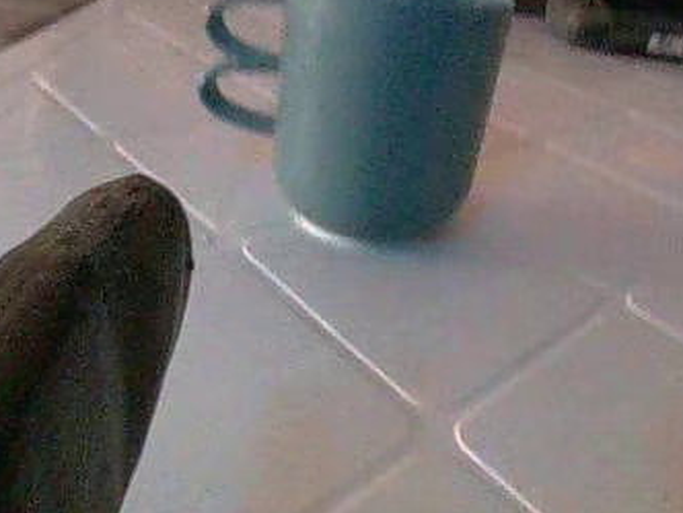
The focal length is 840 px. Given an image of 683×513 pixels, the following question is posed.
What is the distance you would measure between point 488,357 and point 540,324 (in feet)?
0.10

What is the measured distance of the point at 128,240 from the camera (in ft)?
0.28

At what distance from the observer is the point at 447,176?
0.952ft

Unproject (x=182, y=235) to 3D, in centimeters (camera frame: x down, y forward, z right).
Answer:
(-0.3, 10.1, -1.9)

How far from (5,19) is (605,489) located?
45.0 cm

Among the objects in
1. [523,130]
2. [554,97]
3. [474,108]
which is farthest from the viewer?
[554,97]

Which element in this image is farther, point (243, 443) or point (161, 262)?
point (243, 443)

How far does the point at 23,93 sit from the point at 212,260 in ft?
0.59

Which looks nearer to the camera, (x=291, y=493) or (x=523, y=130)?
(x=291, y=493)

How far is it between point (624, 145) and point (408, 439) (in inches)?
11.65

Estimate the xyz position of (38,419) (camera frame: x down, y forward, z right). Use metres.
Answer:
(0.012, 0.067, -0.023)

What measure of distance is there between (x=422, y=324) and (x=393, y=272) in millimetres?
31

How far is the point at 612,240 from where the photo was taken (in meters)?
0.33

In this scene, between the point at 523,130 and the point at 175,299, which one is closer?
the point at 175,299

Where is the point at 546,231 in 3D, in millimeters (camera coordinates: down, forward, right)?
(-10, 325, 81)

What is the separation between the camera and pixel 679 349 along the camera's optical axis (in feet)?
0.85

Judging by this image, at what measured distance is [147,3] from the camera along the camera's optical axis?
1.972 ft

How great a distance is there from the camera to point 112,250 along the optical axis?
0.08 m

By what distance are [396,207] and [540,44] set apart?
1.348 feet

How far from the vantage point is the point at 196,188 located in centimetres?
31.2

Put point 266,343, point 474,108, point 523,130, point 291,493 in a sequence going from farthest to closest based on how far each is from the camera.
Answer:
point 523,130 → point 474,108 → point 266,343 → point 291,493

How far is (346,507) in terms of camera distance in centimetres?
18.1

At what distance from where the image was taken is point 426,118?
0.28 meters
